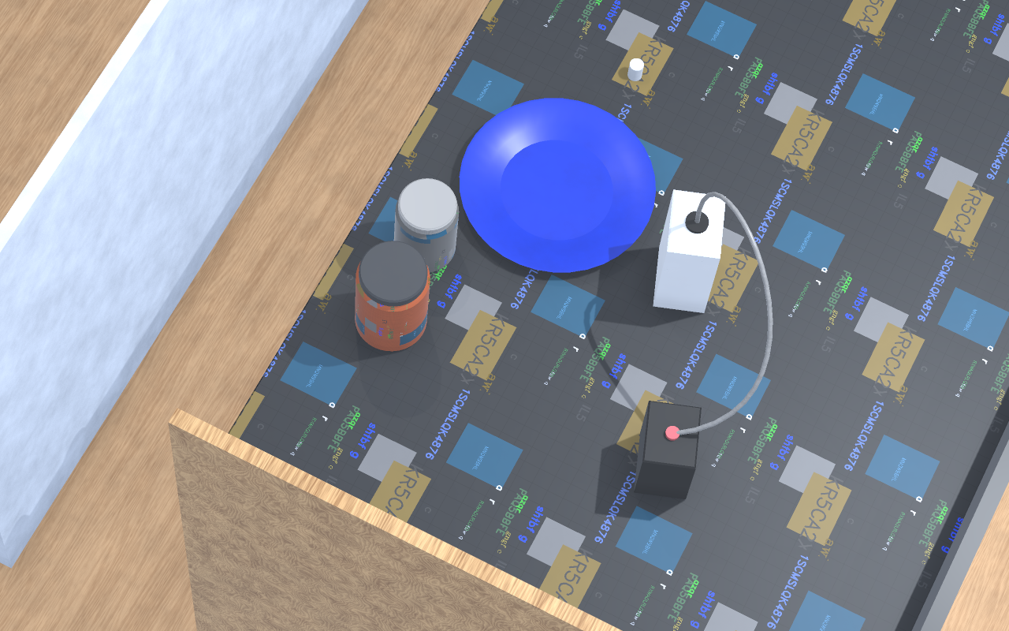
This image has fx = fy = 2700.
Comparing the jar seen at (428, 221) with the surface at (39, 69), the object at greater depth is the surface at (39, 69).
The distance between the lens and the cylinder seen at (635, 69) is 3.5 m.
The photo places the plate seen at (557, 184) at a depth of 3.5 m.
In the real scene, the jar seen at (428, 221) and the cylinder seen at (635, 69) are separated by 0.4 m, point to point.
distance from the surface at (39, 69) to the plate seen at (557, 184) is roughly 1.1 m
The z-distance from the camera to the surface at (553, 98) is 3.5 m.
